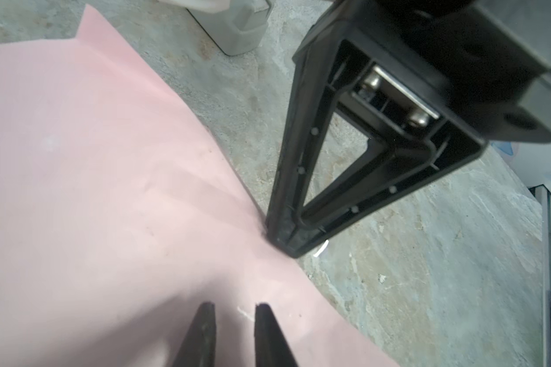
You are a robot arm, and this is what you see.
The horizontal and vertical correction to target the small grey block @ 244,27 is 0.2 in to the right and 2.3 in up.
Ignoring sideways offset, the small grey block @ 244,27 is ahead of the fingertips along the approach axis by 8.4 in.
